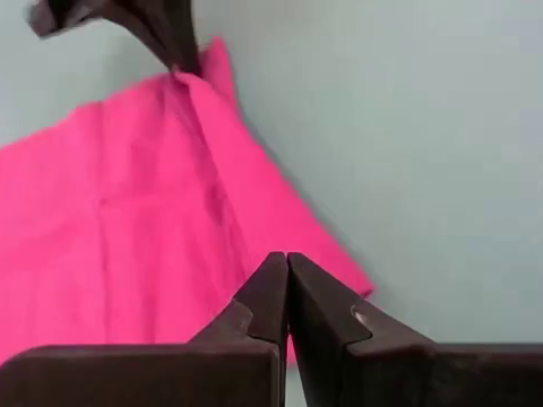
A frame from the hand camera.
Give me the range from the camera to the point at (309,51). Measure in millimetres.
Roughly 240 millimetres from the viewpoint.
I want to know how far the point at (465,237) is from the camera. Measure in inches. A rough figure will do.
6 inches from the camera.
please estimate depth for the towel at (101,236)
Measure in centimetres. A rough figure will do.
Around 22 centimetres.
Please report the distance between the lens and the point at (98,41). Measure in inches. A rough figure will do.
I'd say 13 inches.
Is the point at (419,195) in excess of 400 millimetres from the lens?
No
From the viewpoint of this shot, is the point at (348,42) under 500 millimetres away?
Yes
